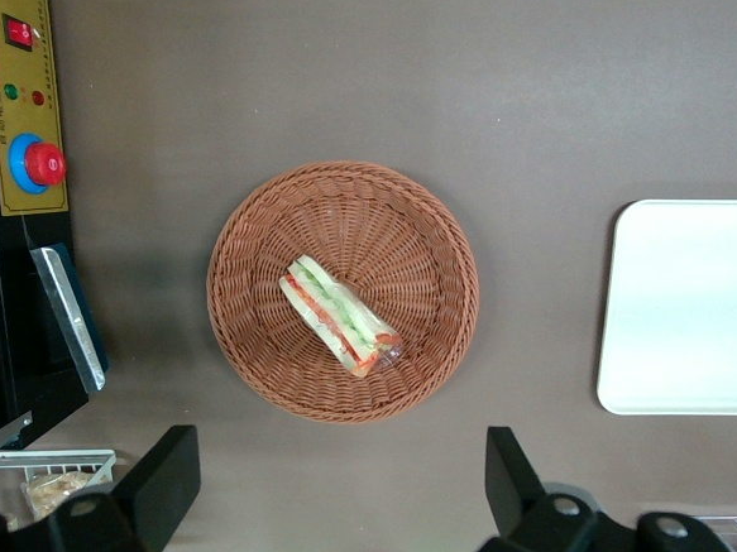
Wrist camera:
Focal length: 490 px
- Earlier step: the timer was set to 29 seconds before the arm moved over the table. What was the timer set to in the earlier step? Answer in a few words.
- 29 seconds
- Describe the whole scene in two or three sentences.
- A round woven basket holding a wrapped sandwich sits in the middle of a grey surface, with a pale rectangular tray to its right. On the left is part of a black machine with a yellow control panel, and below it a white rack-like container holds a clear package. Black gripper parts show along the bottom edge.
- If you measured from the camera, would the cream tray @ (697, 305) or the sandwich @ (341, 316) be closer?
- the sandwich
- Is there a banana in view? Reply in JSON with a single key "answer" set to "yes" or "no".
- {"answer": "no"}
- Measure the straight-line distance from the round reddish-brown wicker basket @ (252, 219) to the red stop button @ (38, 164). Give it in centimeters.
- approximately 20.9 cm
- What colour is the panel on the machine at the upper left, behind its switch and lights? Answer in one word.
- Yellow
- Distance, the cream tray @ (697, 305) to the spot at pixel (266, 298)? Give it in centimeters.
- approximately 51.1 cm
